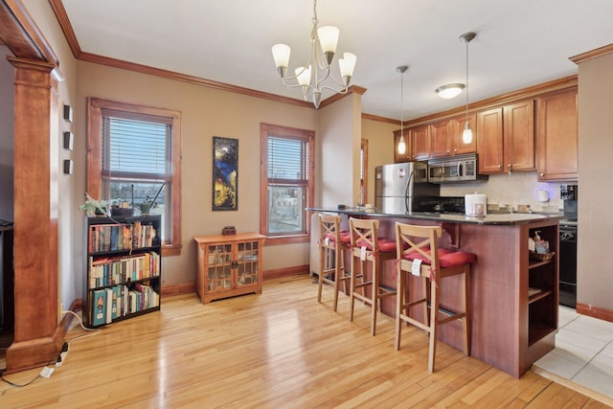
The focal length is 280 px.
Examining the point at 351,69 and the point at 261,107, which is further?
the point at 261,107

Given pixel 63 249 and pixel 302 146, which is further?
pixel 302 146

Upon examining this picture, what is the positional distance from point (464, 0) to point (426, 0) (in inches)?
11.1

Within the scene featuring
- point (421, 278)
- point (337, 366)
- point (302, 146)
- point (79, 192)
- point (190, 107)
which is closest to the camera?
point (337, 366)

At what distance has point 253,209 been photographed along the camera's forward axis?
159 inches

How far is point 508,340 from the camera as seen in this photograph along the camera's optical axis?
194 centimetres

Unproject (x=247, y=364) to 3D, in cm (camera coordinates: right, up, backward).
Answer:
(-43, -117, -205)

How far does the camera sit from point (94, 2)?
2.21m

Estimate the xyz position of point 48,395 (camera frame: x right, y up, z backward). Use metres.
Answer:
(-1.58, -1.17, -1.73)

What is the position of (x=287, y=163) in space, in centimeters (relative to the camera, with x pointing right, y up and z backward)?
(-29, 64, -438)

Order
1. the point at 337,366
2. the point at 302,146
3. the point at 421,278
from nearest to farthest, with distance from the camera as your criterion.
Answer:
the point at 337,366 → the point at 421,278 → the point at 302,146

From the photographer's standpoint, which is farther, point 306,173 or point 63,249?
point 306,173

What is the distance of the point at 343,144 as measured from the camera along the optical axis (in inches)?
160

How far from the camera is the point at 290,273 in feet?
14.2

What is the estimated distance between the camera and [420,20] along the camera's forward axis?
7.88 ft

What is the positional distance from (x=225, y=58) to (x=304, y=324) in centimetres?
289

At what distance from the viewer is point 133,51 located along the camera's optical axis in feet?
9.61

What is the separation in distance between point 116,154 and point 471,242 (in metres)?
3.68

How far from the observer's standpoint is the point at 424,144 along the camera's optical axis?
5004 mm

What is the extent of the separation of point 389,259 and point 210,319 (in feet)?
6.07

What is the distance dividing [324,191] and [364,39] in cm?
225

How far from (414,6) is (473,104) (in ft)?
8.92

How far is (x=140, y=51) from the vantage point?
293cm
